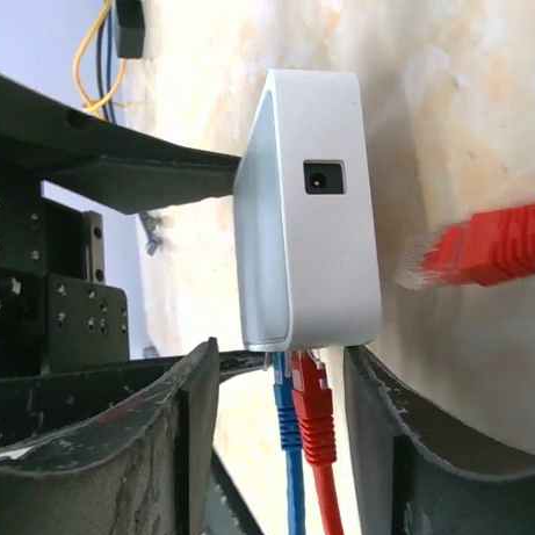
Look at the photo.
Q: Right or left: which way to slide the gripper toward the loose red plug at (486, 244)?
A: Right.
Q: From the camera, how far is the loose red plug at (486, 244), in m? A rough figure will do.
A: Around 0.10m.
